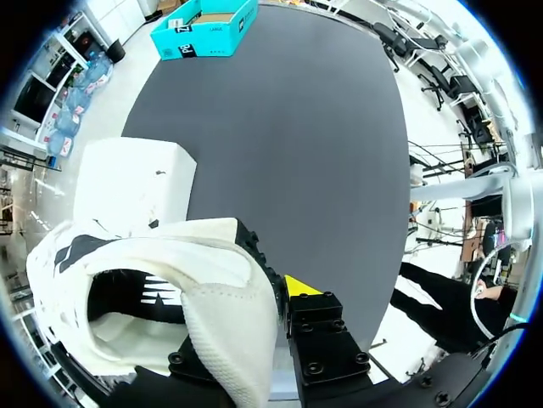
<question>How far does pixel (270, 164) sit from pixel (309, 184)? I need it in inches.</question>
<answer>The straight-line distance between pixel (309, 184) and pixel (270, 164) is 4.4 inches.</answer>
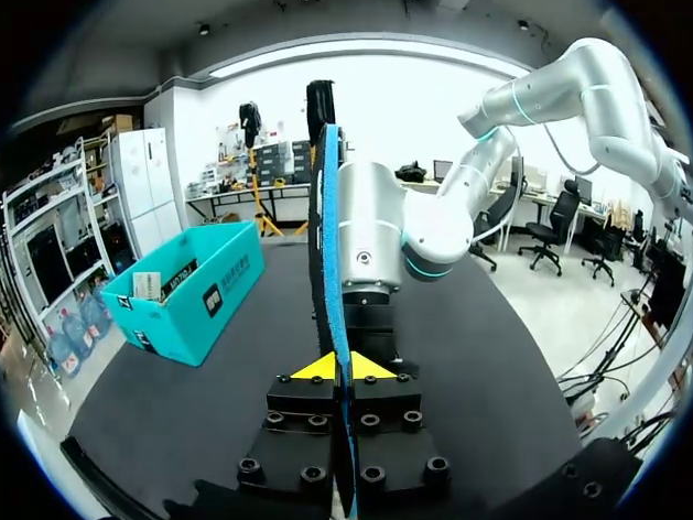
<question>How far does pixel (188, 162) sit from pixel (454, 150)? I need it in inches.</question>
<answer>The straight-line distance between pixel (454, 150) and pixel (188, 162) is 143.3 inches.</answer>
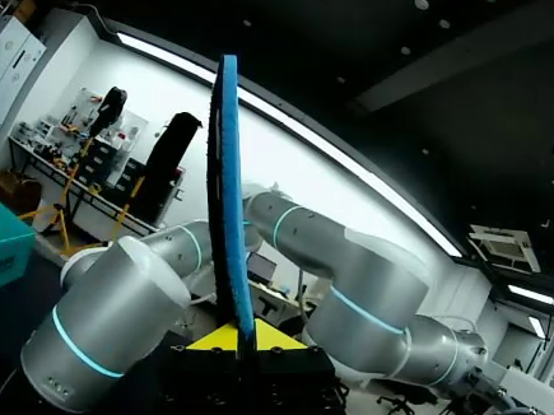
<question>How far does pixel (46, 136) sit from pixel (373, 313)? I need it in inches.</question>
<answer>The straight-line distance between pixel (373, 313) and pixel (46, 136) is 149.8 inches.</answer>
